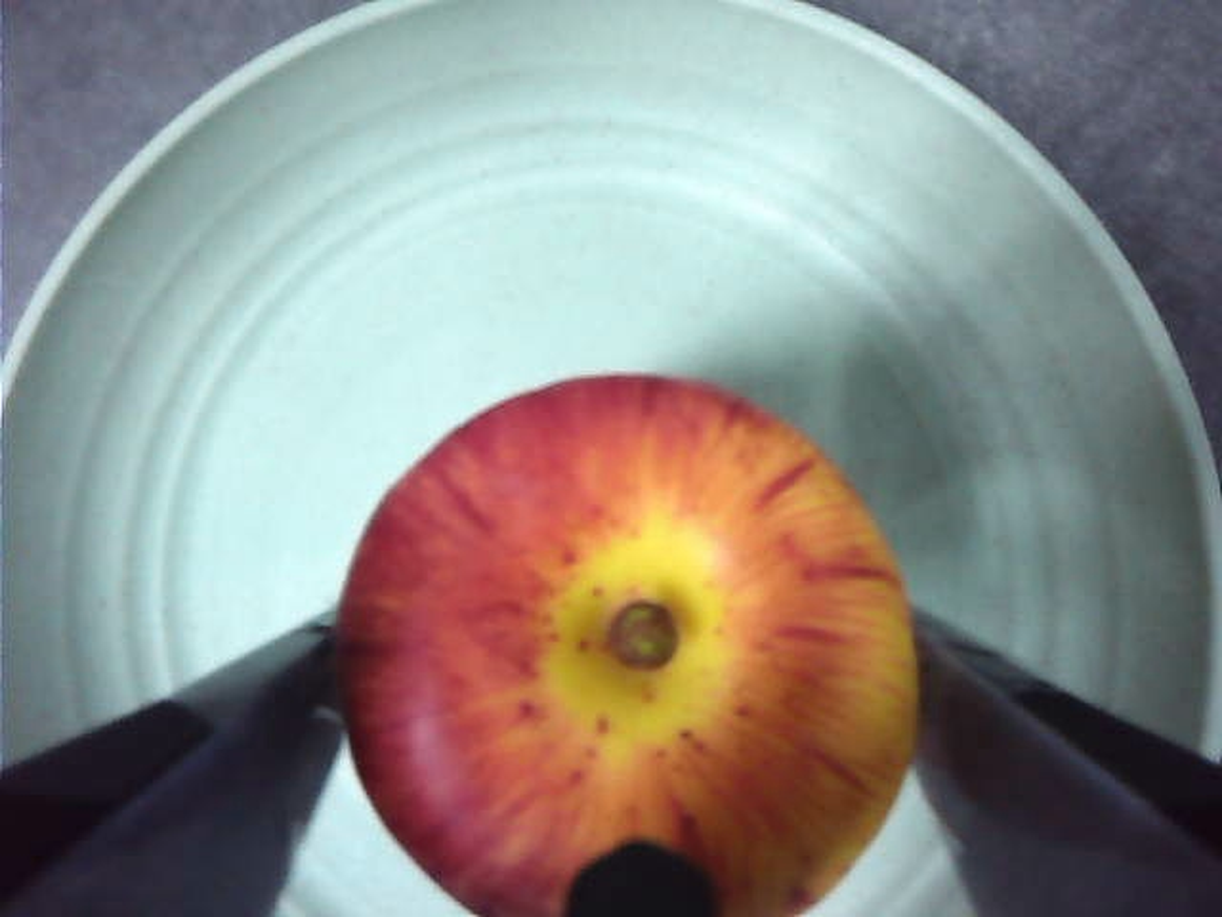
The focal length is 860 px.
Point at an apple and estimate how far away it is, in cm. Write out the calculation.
Position in the image: (625, 625)
Opposite edges: (338, 645), (913, 645)
Apparent size = 913 − 338 = 575 px
Physical size ≈ 6.2 cm
Distance = focal length × physical size ÷ apparent size = 860 × 6.2 ÷ 575 = 9.3 cm
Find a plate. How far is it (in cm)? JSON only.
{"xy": [443, 209], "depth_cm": 15.4}
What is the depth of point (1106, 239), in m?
0.13
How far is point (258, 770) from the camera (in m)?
0.10
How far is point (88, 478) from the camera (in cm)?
14.9
